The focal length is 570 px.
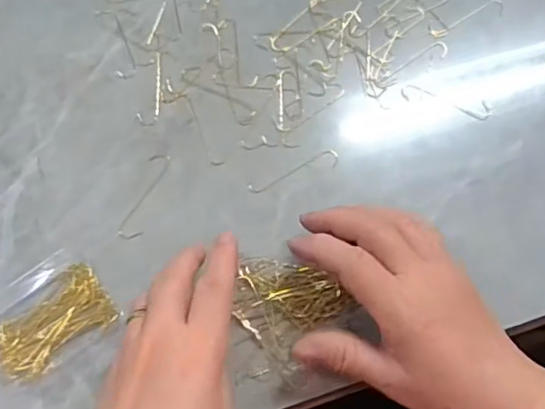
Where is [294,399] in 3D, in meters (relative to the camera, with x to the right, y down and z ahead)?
(0.013, 0.112, 0.330)

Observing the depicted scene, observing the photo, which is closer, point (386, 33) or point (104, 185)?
point (104, 185)

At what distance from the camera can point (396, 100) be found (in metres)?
0.41

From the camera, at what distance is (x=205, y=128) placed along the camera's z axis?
39.9cm

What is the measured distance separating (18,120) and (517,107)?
352mm

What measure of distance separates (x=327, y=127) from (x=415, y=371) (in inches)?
6.93

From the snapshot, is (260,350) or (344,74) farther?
(344,74)

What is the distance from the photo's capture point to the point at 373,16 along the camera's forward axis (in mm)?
434

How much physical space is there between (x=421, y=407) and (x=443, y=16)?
11.18 inches

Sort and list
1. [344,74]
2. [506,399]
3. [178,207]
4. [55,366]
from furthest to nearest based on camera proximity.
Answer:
[344,74] → [178,207] → [55,366] → [506,399]

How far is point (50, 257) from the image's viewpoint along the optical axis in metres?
0.36

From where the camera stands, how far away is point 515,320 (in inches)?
13.58

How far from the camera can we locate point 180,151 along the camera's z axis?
1.286ft

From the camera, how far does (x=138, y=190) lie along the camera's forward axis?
1.251 ft

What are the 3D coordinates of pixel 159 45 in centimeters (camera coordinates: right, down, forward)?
(-8.5, -12.0, 42.8)

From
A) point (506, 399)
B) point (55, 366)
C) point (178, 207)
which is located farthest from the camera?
point (178, 207)

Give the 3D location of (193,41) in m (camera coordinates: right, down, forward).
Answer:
(-0.060, -0.123, 0.428)

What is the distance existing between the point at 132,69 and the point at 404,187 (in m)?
0.21

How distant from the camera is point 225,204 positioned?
0.38 metres

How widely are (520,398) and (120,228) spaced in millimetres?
251

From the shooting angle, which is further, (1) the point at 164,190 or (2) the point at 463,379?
(1) the point at 164,190

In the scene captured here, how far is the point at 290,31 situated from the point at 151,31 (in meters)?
0.11

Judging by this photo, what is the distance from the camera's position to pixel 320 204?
377mm
